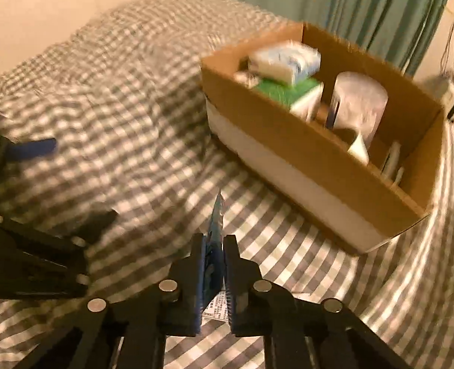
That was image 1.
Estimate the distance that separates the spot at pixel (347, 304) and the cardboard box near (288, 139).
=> Approx. 15 cm.
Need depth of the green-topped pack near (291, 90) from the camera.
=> Approx. 20 cm.
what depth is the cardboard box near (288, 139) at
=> Approx. 16 cm.
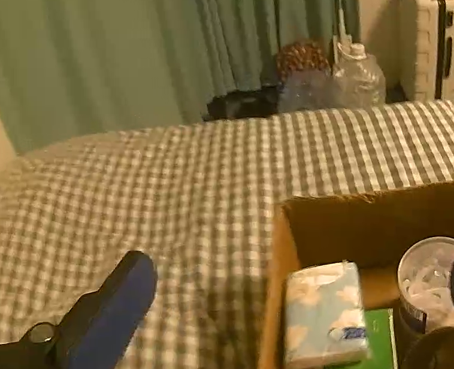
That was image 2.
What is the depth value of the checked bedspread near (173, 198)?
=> Approx. 50 cm.
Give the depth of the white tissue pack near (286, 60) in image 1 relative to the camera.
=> Approx. 19 cm.
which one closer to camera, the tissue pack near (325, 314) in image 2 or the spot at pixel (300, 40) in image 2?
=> The tissue pack near (325, 314) in image 2.
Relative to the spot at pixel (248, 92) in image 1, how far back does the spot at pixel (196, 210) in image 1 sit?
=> Approx. 5 cm.
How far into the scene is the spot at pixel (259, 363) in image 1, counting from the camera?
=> Approx. 14 cm.
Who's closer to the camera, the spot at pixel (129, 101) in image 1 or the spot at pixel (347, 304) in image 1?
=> The spot at pixel (347, 304) in image 1.
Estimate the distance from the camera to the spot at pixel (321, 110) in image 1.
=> Approx. 29 cm.
